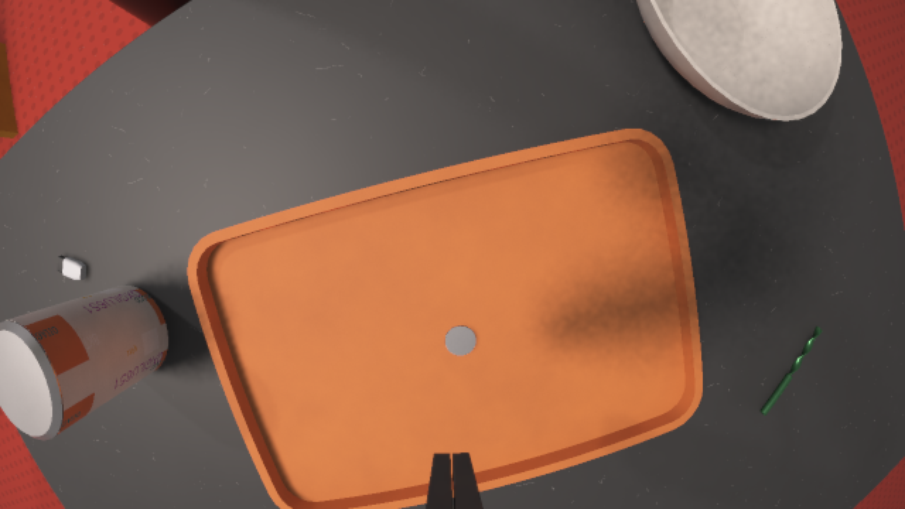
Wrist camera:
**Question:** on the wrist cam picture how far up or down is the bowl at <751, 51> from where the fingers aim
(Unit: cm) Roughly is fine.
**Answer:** 22 centimeters up

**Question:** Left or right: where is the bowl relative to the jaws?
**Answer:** right

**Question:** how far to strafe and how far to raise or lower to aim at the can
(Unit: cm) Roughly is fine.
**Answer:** 19 centimeters left; 2 centimeters up

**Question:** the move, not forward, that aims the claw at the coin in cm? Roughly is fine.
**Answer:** 1 centimeter right; 1 centimeter up

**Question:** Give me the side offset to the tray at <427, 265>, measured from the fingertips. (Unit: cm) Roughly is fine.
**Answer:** 1 centimeter left

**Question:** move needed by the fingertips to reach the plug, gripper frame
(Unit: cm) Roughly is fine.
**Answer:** 28 centimeters left; 6 centimeters up; 13 centimeters forward

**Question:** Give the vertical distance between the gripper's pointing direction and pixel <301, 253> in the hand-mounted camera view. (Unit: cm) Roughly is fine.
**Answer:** 7 centimeters up

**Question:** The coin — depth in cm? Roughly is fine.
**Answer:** about 28 centimeters

